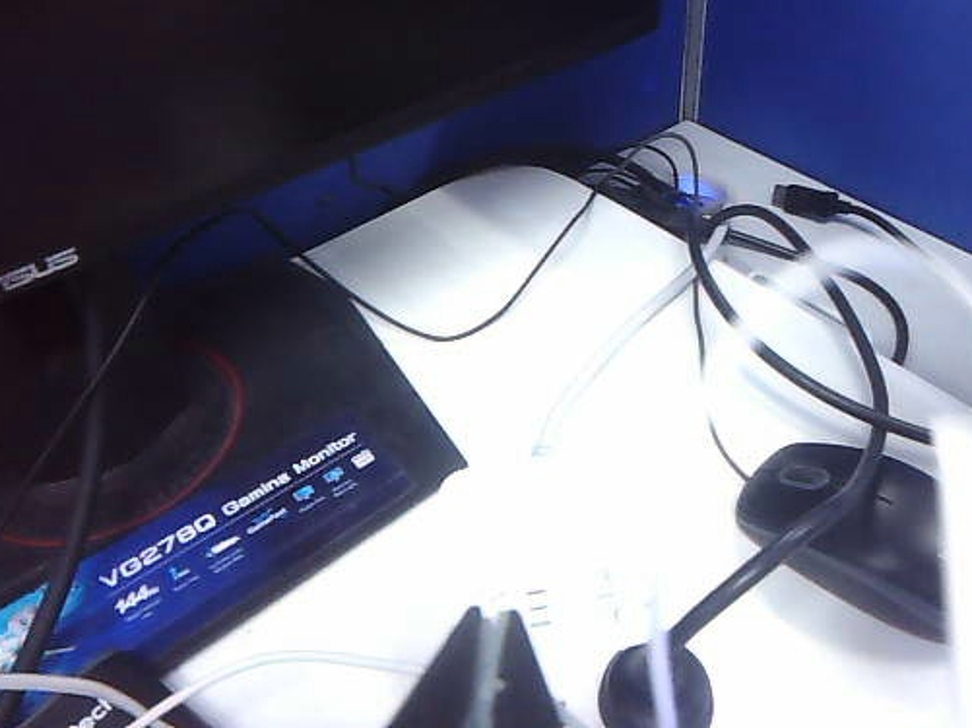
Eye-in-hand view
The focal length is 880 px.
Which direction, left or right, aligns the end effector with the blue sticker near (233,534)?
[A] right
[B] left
B
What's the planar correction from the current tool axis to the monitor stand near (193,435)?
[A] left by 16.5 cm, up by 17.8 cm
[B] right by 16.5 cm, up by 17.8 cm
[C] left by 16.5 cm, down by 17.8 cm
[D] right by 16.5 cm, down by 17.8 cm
C
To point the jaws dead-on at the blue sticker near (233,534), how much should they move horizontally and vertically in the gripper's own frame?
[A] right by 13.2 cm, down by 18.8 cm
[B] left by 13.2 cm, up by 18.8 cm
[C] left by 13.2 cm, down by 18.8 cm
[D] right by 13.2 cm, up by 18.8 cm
C
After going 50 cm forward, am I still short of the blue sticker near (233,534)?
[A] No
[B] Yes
A
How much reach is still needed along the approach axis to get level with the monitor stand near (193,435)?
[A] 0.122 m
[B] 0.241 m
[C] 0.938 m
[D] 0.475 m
B
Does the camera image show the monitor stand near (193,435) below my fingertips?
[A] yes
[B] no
B
